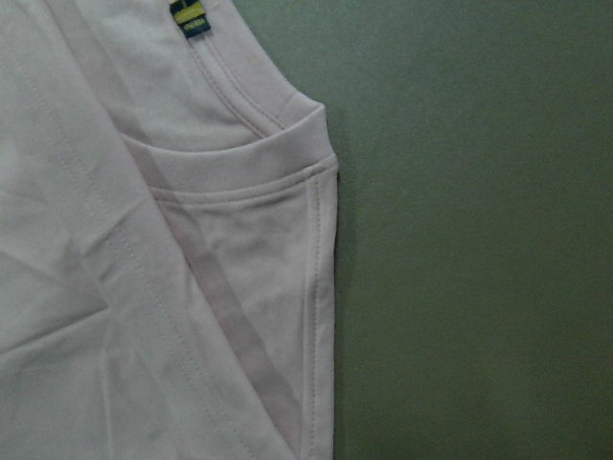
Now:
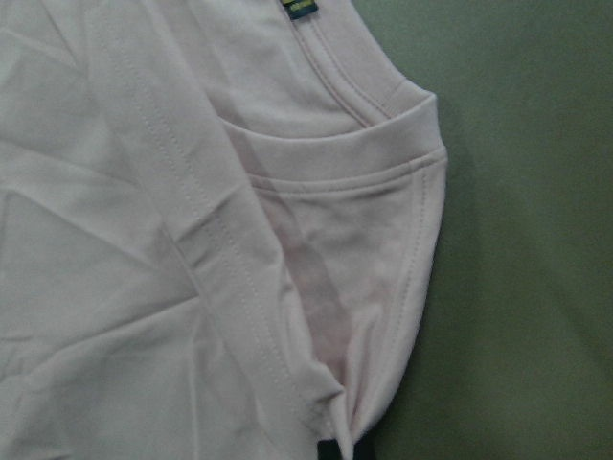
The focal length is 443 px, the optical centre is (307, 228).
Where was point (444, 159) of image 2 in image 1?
[334, 166]
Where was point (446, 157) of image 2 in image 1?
[336, 164]
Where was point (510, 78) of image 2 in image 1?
[394, 86]
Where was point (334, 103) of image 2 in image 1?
[231, 117]
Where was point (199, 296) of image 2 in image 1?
[108, 308]
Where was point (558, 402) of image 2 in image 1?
[452, 392]
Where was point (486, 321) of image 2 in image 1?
[381, 317]
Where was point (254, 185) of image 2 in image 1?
[158, 198]
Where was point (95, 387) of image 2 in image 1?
[12, 402]
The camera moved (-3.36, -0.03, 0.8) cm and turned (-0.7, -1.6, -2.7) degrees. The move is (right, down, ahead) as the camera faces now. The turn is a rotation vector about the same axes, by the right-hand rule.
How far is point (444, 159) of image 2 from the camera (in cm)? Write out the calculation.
Match in image 1: (334, 166)
Lens distortion: small
Without the rotation = (334, 166) rotated by (0.7, 1.6, 2.7) degrees = (350, 162)
Parallax in x = 350 - 444 = -94 px
Pixels from centre = 350 - 307 = 43 px
Depth = (focal length * move right - pixels from centre * move ahead) / parallax = (443 * (-3.36) - 43 * 0.8) / (-94) = (-1488.48 - 34.4) / (-94) = -1522.88 / (-94) = 16.2 cm
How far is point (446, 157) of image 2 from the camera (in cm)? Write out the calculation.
Match in image 1: (336, 164)
Lens distortion: small
Without the rotation = (336, 164) rotated by (0.7, 1.6, 2.7) degrees = (352, 160)
Parallax in x = 352 - 446 = -94 px
Pixels from centre = 352 - 307 = 45 px
Depth = (focal length * move right - pixels from centre * move ahead) / parallax = (443 * (-3.36) - 45 * 0.8) / (-94) = (-1488.48 - 36) / (-94) = -1524.48 / (-94) = 16.2 cm
